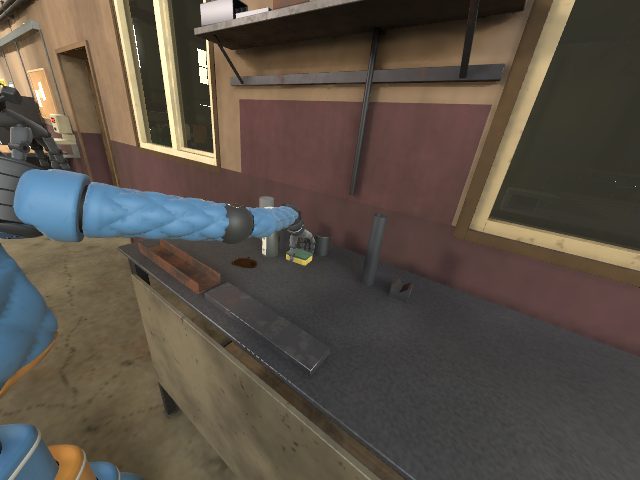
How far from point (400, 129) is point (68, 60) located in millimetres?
3915

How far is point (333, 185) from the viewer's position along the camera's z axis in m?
1.111

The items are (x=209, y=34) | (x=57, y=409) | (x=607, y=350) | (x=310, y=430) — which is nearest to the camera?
(x=310, y=430)

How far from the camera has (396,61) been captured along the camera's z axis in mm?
837

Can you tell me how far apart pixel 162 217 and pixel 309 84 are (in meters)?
0.915

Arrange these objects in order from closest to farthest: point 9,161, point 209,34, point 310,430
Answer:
1. point 9,161
2. point 310,430
3. point 209,34

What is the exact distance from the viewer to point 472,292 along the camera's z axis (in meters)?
0.902

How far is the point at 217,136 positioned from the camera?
4.850ft

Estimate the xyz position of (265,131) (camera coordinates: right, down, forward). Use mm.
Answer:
(-286, -569, 1253)

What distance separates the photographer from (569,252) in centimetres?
72.6

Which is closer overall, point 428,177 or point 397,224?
point 428,177

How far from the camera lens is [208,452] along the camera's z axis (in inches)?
47.68

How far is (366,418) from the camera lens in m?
0.453

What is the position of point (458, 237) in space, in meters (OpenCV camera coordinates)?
(0.505, -0.009, 0.872)

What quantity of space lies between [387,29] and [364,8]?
0.517 feet

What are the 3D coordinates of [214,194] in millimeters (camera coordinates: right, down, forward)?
(-739, -319, 1676)

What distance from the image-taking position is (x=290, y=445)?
0.598 m

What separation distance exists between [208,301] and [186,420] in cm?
111.3

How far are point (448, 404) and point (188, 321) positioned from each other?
29.46 inches

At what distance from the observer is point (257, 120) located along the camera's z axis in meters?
1.263

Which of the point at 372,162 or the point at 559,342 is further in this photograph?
the point at 372,162

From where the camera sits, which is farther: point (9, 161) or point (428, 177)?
point (428, 177)

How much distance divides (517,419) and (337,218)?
87.5 cm
